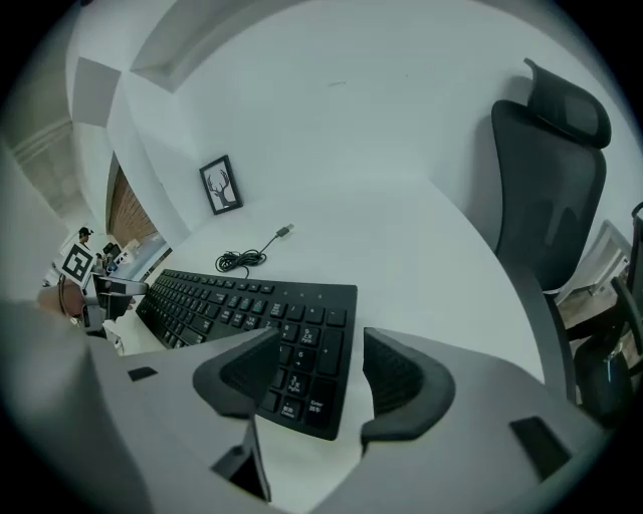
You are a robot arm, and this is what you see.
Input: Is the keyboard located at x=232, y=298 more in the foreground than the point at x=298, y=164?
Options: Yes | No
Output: Yes
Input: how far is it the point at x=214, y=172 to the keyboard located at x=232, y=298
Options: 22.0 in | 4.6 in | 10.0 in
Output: 22.0 in
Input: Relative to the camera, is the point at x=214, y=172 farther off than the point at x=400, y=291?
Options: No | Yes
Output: Yes
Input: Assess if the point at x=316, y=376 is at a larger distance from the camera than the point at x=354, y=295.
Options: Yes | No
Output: No
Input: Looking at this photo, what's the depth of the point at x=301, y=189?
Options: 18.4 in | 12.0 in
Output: 18.4 in
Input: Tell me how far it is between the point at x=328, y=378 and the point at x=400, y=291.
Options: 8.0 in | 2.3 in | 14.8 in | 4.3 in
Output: 4.3 in
